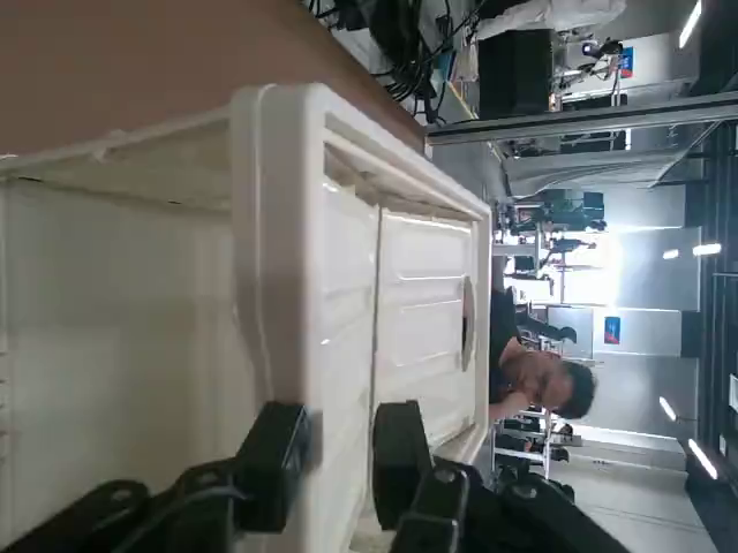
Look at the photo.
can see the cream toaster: No
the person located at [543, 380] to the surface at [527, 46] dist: 4.33 m
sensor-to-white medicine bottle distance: Not in the image
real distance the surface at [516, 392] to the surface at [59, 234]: 1.36 m
